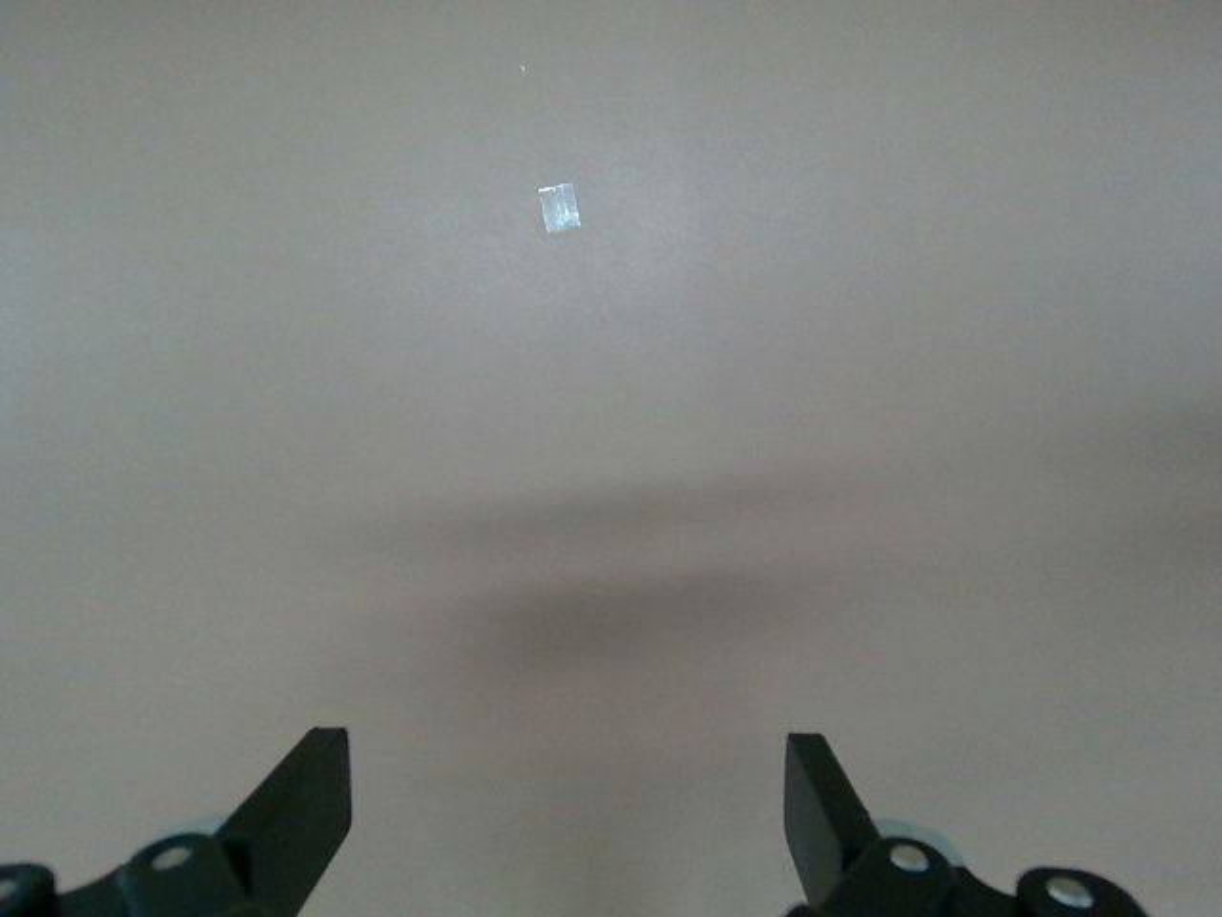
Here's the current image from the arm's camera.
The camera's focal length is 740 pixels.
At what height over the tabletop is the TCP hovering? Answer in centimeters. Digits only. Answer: 37.7
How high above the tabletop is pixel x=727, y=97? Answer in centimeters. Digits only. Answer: 0.0
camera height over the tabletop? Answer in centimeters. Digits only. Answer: 52.7
